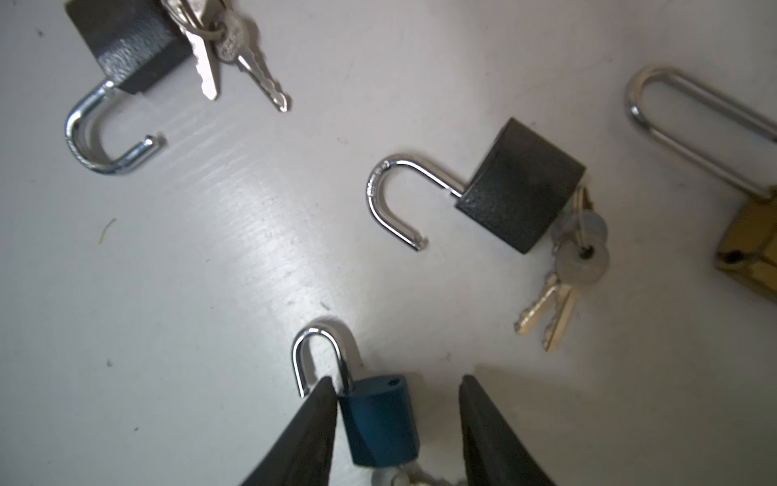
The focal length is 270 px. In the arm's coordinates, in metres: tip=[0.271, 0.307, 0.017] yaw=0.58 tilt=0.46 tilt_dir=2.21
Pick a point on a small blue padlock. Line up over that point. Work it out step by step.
Small blue padlock: at (376, 407)
Where the gripper would land: (395, 391)
Error right in the picture ≈ -0.006 m
Error up in the picture ≈ -0.004 m
Picture right, in the arm's axes = (cos(yaw), sin(yaw)) = (cos(0.58), sin(0.58)) = (0.836, 0.548)
Picture up, in the arm's axes = (-sin(yaw), cos(yaw)) = (-0.548, 0.836)
Move = error right × picture right + error up × picture up = -0.006 × (0.836, 0.548) + (-0.004) × (-0.548, 0.836) = (-0.003, -0.007) m
Goal = tip + move = (0.271, 0.307) + (-0.003, -0.007) = (0.268, 0.300) m
Length of the move = √((-0.003)² + (-0.007)²) = 0.008 m
Lined up already (within 0.02 m)? 0.008 < 0.02, so yes
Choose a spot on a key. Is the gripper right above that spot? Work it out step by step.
Key: at (233, 49)
Where the gripper would land: (395, 391)
Error right in the picture ≈ -0.059 m
Error up in the picture ≈ 0.115 m
Picture right, in the arm's axes = (cos(yaw), sin(yaw)) = (cos(0.58), sin(0.58)) = (0.836, 0.548)
Picture up, in the arm's axes = (-sin(yaw), cos(yaw)) = (-0.548, 0.836)
Move = error right × picture right + error up × picture up = -0.059 × (0.836, 0.548) + 0.115 × (-0.548, 0.836) = (-0.112, 0.064) m
Goal = tip + move = (0.271, 0.307) + (-0.112, 0.064) = (0.159, 0.371) m
Length of the move = √((-0.112)² + 0.064²) = 0.129 m
Lined up (within 0.02 m)? 0.129 ≥ 0.02, so no
